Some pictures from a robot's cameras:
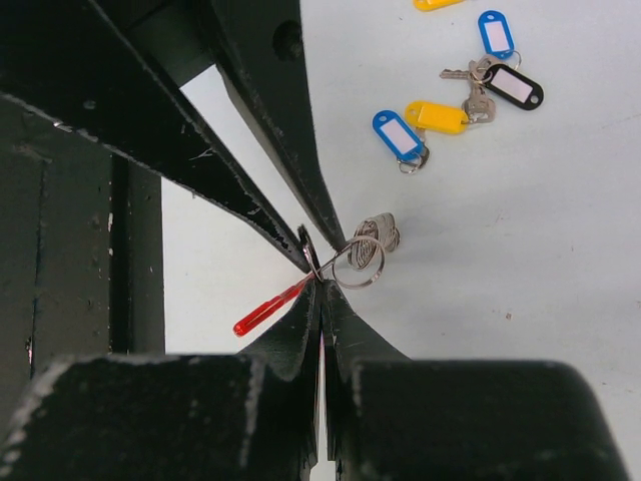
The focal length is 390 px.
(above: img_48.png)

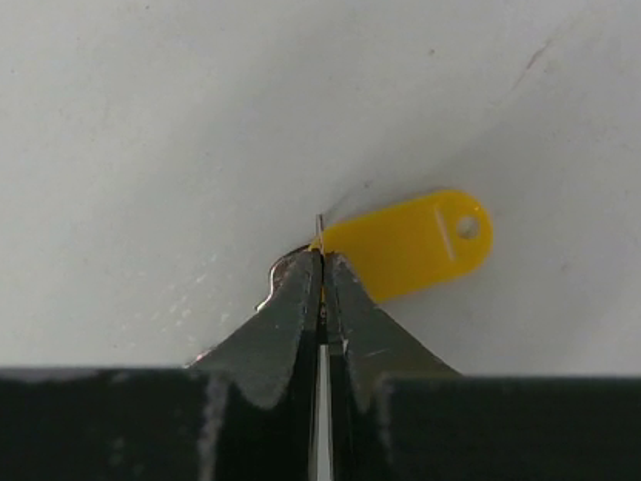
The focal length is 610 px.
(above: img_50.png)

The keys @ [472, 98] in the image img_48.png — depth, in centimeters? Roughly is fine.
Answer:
30cm
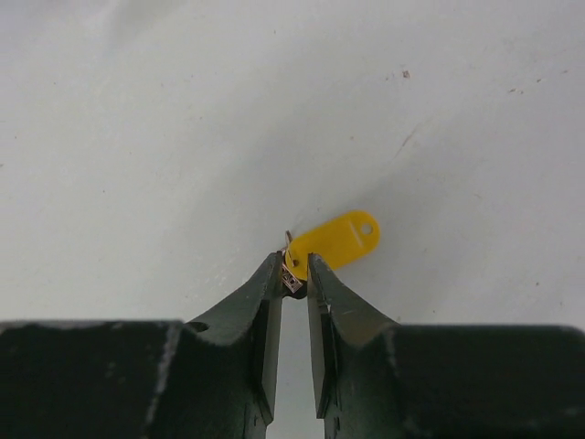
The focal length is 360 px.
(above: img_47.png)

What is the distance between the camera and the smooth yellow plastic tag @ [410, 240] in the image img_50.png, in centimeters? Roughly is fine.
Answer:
16cm
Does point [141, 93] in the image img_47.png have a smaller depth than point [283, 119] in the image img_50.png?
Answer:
Nope
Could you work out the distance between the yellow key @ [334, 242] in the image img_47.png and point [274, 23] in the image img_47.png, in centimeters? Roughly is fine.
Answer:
12cm
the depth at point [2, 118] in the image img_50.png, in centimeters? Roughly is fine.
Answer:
16cm
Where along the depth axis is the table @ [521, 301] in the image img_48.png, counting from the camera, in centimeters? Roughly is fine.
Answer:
27cm
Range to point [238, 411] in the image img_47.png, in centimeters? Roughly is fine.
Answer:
6cm
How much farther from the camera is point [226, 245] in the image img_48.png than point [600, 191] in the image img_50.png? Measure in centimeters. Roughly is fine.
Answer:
14cm
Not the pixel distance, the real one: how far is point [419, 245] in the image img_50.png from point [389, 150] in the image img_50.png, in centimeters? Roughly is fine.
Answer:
3cm
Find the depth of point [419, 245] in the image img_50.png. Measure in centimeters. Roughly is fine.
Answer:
16cm
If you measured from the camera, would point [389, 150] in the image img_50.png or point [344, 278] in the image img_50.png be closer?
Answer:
Point [344, 278] in the image img_50.png
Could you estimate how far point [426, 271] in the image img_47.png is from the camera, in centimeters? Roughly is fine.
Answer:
18cm
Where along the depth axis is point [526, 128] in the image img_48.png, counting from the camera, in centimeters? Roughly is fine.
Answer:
30cm
